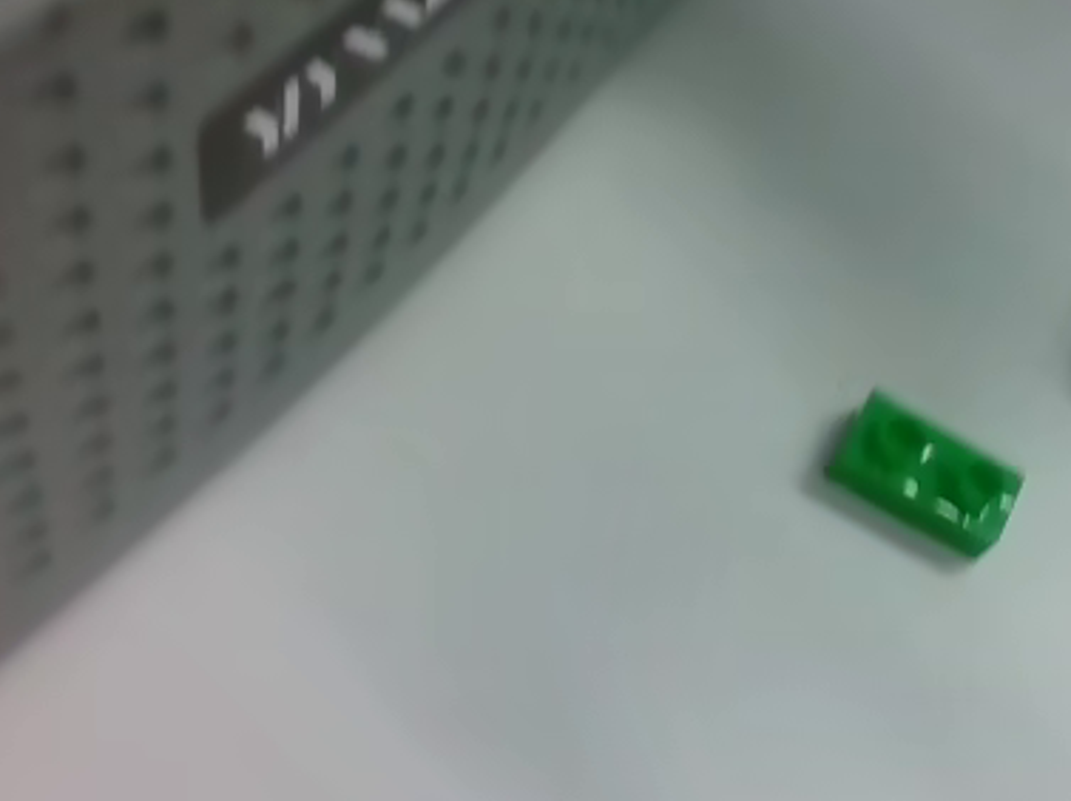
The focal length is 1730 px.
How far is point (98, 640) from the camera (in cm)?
25.3
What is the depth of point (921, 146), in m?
0.337
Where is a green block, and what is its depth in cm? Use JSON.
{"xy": [899, 464], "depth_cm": 29.3}
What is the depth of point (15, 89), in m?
0.138
